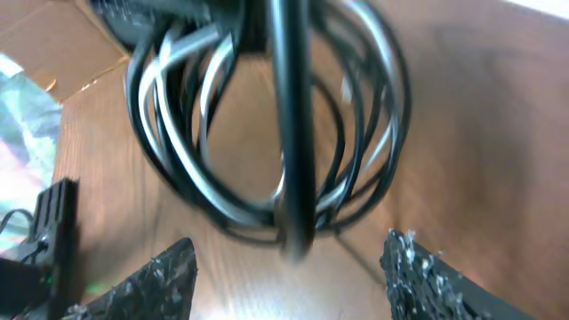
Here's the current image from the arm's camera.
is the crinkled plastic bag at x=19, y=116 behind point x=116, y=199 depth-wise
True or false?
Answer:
true
